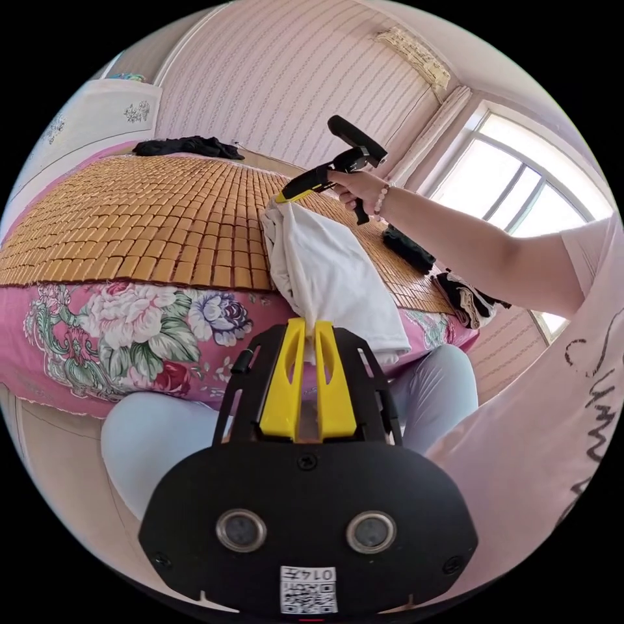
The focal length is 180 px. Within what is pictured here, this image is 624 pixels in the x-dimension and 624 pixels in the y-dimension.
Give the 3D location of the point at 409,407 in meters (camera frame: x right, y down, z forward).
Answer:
(0.261, 0.250, 0.437)

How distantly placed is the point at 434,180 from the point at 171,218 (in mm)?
2726

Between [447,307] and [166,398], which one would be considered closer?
[166,398]

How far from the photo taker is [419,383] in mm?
435

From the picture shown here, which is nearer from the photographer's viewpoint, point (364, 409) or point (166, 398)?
point (364, 409)

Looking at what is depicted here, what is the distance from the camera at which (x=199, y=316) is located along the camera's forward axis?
17.1 cm

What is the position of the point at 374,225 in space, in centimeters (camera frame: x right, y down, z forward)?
(32.7, -52.3, 92.1)

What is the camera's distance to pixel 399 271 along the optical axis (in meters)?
0.560

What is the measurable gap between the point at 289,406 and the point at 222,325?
14.7 cm

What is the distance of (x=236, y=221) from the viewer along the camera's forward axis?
1.004 feet

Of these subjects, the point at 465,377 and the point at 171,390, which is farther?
the point at 465,377

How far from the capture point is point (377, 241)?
2.270 feet

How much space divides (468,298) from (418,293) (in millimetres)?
286

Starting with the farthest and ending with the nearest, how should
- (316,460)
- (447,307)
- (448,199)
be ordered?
(448,199) > (447,307) > (316,460)

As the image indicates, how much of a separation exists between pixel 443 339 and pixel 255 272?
0.556 m

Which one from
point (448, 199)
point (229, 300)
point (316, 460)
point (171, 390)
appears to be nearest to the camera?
point (316, 460)

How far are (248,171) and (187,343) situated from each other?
2.790 ft

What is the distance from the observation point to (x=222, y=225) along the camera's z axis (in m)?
0.280

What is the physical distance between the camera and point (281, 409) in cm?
6.6

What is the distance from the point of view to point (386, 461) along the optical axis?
0.145 feet

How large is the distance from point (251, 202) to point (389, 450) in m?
0.532

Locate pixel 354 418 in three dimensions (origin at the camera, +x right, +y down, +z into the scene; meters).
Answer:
(0.015, 0.039, 0.064)

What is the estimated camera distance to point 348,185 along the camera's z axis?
25.9cm
